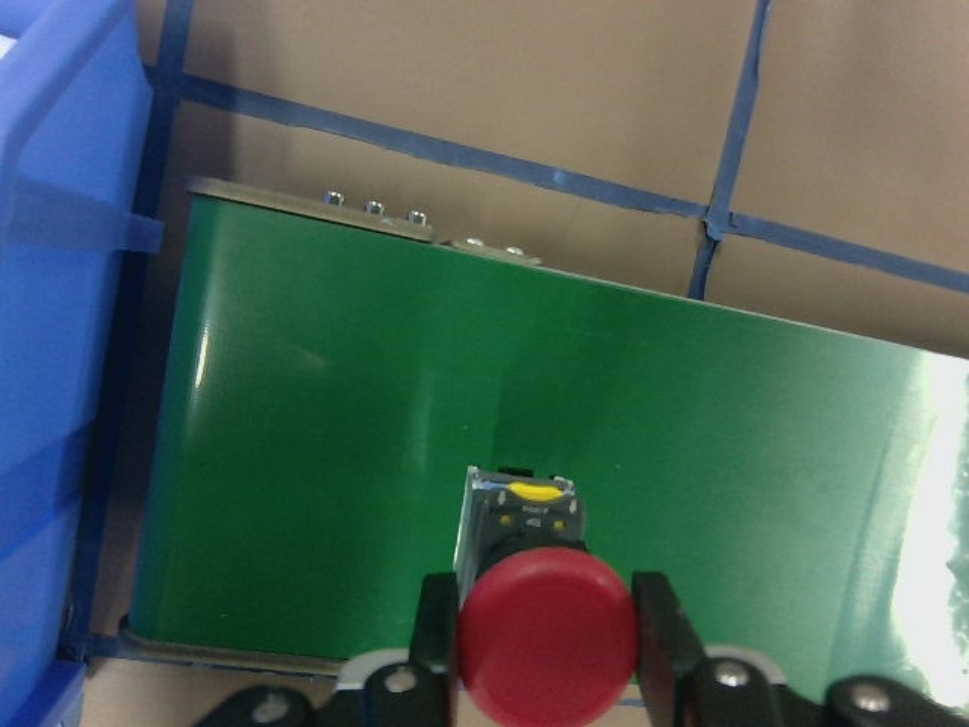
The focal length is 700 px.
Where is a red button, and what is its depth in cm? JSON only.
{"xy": [547, 627], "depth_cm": 13.4}
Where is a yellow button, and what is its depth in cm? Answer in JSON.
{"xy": [536, 492], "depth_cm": 17.4}
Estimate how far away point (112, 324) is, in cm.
27.9
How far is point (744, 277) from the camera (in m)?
0.337
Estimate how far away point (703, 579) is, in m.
0.270
